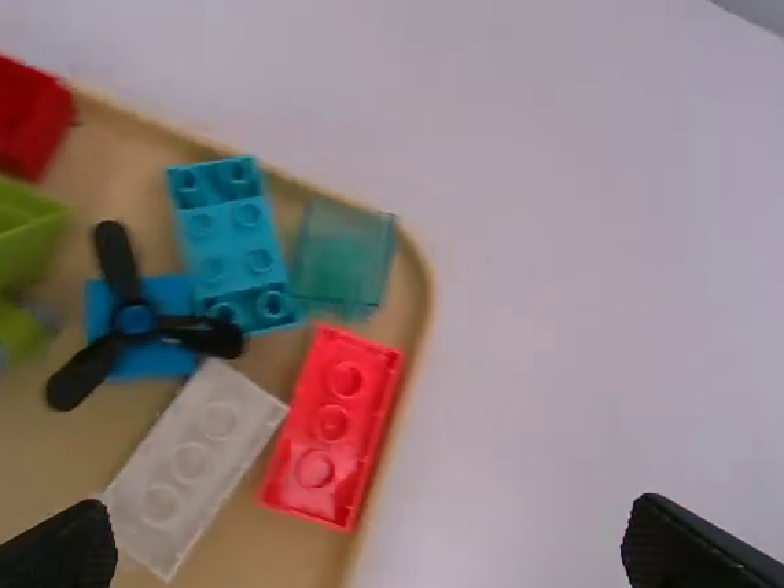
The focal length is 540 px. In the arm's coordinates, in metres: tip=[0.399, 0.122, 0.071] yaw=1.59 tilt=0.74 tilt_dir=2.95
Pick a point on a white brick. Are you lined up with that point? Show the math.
White brick: at (195, 467)
Where the gripper would land if it went straight down: (321, 506)
Gap right in the image: about -0.041 m
Gap up in the image: about 0.013 m
Image right, in the arm's axes = (cos(yaw), sin(yaw)) = (cos(1.59), sin(1.59)) = (-0.019, 1.000)
Image up, in the arm's axes = (-sin(yaw), cos(yaw)) = (-1.000, -0.019)
Move = gap right * image right + gap up * image up = -0.041 * (-0.019, 1.000) + 0.013 * (-1.000, -0.019) = (-0.012, -0.041) m
New position = tip + move = (0.399, 0.122) + (-0.012, -0.041) = (0.387, 0.081) m
Distance to move = sqrt((-0.012)^2 + (-0.041)^2) = 0.043 m
Lined up (within 0.02 m)? 0.043 >= 0.02, so no
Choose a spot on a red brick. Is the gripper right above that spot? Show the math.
Red brick: at (332, 423)
Where the gripper would land if it went straight down: (321, 506)
Gap right in the image: about 0.004 m
Gap up in the image: about 0.027 m
Image right, in the arm's axes = (cos(yaw), sin(yaw)) = (cos(1.59), sin(1.59)) = (-0.019, 1.000)
Image up, in the arm's axes = (-sin(yaw), cos(yaw)) = (-1.000, -0.019)
Move = gap right * image right + gap up * image up = 0.004 * (-0.019, 1.000) + 0.027 * (-1.000, -0.019) = (-0.027, 0.003) m
New position = tip + move = (0.399, 0.122) + (-0.027, 0.003) = (0.372, 0.125) m
Distance to move = sqrt((-0.027)^2 + 0.003^2) = 0.027 m
Lined up (within 0.02 m)? 0.027 >= 0.02, so no
